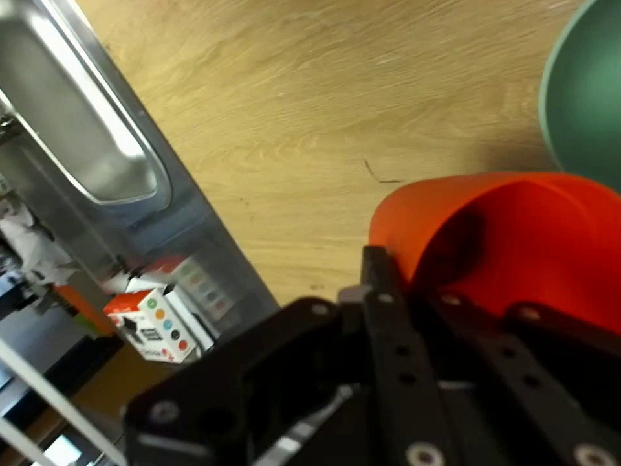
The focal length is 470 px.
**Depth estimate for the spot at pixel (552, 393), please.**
Around 3.4 inches

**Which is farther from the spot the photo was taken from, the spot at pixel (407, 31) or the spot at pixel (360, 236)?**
The spot at pixel (360, 236)

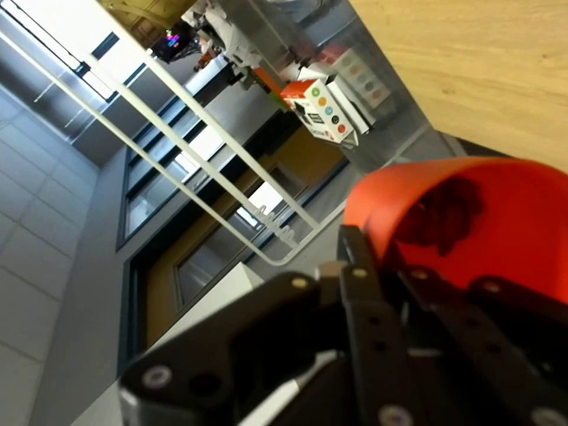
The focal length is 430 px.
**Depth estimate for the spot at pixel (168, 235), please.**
Around 156.1 inches

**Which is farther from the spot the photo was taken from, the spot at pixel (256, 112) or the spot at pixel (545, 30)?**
The spot at pixel (256, 112)

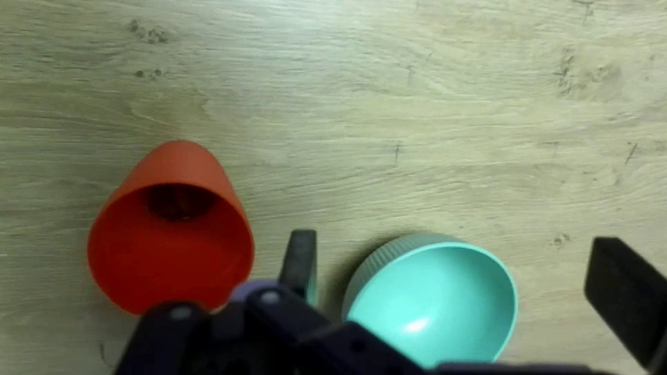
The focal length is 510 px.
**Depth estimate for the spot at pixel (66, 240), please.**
Around 15.4 inches

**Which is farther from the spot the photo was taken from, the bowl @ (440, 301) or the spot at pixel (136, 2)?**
The bowl @ (440, 301)

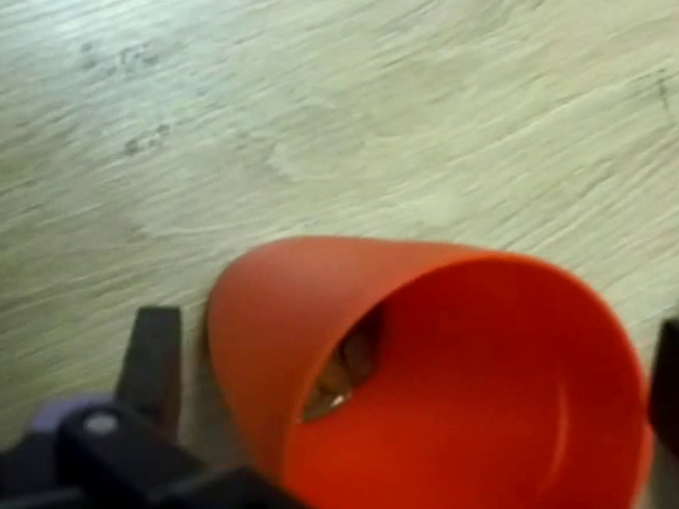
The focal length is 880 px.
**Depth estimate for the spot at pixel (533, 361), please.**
Around 9.2 inches

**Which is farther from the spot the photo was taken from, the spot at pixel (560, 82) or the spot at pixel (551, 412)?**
The spot at pixel (560, 82)

